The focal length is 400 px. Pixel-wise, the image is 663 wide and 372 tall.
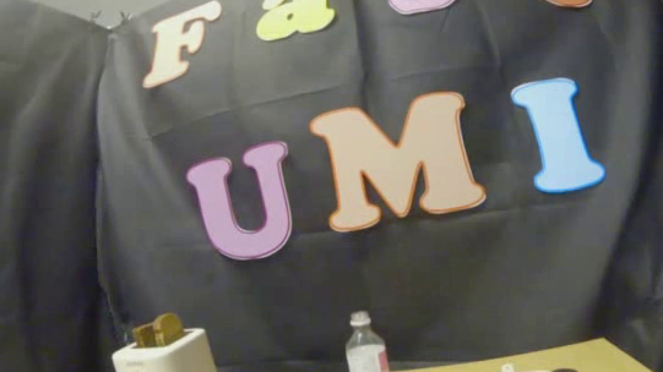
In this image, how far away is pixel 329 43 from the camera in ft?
3.226

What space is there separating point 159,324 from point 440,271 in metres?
0.593

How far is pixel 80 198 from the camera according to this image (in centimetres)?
101.5

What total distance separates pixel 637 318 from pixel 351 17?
1.087 m

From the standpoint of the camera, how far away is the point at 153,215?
1.034m

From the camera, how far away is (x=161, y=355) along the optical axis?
55.3 centimetres

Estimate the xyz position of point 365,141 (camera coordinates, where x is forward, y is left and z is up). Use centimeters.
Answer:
(90.9, -7.5, 11.8)

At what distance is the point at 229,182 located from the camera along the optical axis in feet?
3.269

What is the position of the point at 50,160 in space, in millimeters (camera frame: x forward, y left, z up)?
(934, 796, 124)

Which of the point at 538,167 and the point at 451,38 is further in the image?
the point at 451,38

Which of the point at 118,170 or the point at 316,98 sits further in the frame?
the point at 118,170

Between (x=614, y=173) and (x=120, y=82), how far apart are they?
138.7cm

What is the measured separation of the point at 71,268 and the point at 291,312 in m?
0.635

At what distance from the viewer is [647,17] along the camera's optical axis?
0.706 meters

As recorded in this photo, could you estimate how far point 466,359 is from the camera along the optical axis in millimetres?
776

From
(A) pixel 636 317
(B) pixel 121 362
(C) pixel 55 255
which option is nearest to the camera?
(B) pixel 121 362

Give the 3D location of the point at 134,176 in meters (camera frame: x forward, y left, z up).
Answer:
(1.062, 0.568, 0.052)

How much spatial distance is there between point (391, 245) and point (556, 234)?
365 millimetres

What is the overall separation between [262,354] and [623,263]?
0.901 m

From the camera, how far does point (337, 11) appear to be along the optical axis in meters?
0.999

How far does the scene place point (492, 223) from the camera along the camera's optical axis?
80.5cm

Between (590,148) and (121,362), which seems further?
(590,148)

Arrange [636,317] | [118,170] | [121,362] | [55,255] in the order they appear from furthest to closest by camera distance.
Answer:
[118,170]
[55,255]
[636,317]
[121,362]
